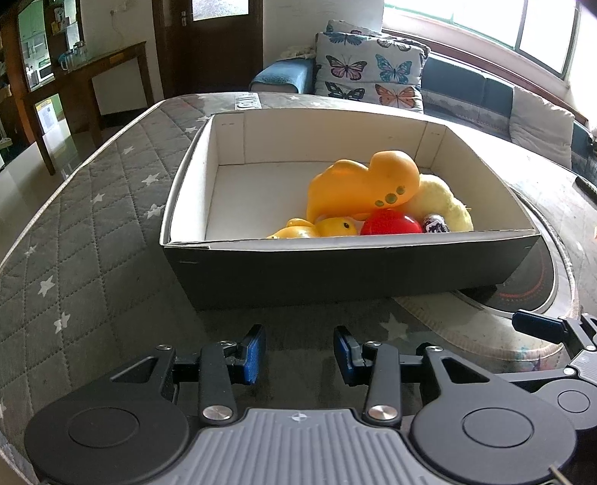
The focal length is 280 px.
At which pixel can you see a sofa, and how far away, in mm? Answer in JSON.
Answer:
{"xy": [489, 91], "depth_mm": 1319}

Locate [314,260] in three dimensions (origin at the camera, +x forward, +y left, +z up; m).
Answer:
(0.149, -0.008, -0.010)

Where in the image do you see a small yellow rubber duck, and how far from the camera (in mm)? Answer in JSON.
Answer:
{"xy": [329, 227], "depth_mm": 197}

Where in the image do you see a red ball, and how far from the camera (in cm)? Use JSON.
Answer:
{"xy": [390, 224], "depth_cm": 19.2}

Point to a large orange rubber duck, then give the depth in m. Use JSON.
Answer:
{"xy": [359, 188], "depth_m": 0.202}

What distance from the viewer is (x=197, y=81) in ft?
6.126

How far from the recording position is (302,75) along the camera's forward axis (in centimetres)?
117.3

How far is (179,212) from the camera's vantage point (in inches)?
6.44

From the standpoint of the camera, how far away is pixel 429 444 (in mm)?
43

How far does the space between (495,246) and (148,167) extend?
38.2 cm

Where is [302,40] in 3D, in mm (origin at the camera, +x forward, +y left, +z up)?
(1539, -26, 1362)

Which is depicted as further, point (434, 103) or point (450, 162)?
point (434, 103)

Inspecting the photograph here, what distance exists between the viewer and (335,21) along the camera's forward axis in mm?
1282

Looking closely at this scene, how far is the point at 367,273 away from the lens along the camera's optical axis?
0.544 feet

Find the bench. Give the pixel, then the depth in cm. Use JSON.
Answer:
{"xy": [82, 240], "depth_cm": 23.5}

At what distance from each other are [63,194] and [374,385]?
0.434 metres

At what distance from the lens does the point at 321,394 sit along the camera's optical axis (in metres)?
0.153

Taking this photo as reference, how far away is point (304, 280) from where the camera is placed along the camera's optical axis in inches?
6.51

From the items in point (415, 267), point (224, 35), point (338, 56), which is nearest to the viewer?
point (415, 267)

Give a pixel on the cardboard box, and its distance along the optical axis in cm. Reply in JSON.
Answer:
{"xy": [348, 270], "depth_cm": 16.0}

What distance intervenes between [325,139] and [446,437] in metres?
0.293

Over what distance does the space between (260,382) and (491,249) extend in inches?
6.97

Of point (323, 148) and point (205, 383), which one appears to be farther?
point (323, 148)
